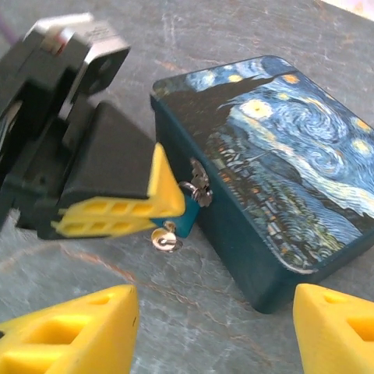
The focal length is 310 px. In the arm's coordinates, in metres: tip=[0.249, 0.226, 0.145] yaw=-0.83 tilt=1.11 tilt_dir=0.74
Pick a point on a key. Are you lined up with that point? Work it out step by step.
Key: pixel (167, 236)
Spot straight below the gripper: (213, 360)
Gap right in the image ≈ -0.026 m
Gap up in the image ≈ 0.050 m
Image right, in the arm's axes = (cos(yaw), sin(yaw)) = (cos(-0.83), sin(-0.83)) = (0.675, -0.738)
Image up, in the arm's axes = (-sin(yaw), cos(yaw)) = (0.738, 0.675)
Move = gap right * image right + gap up * image up = -0.026 * (0.675, -0.738) + 0.050 * (0.738, 0.675) = (0.019, 0.053) m
Goal = tip + move = (0.249, 0.226) + (0.019, 0.053) = (0.268, 0.279) m
Distance to move = sqrt(0.019^2 + 0.053^2) = 0.056 m
Lined up (within 0.02 m)? 0.056 >= 0.02, so no
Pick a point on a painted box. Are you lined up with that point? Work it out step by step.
Painted box: pixel (298, 156)
Spot straight below the gripper: (213, 360)
Gap right in the image ≈ 0.053 m
Gap up in the image ≈ 0.104 m
Image right, in the arm's axes = (cos(yaw), sin(yaw)) = (cos(-0.83), sin(-0.83)) = (0.675, -0.738)
Image up, in the arm's axes = (-sin(yaw), cos(yaw)) = (0.738, 0.675)
Move = gap right * image right + gap up * image up = 0.053 * (0.675, -0.738) + 0.104 * (0.738, 0.675) = (0.113, 0.031) m
Goal = tip + move = (0.249, 0.226) + (0.113, 0.031) = (0.362, 0.257) m
Distance to move = sqrt(0.113^2 + 0.031^2) = 0.117 m
Lined up (within 0.02 m)? 0.117 >= 0.02, so no
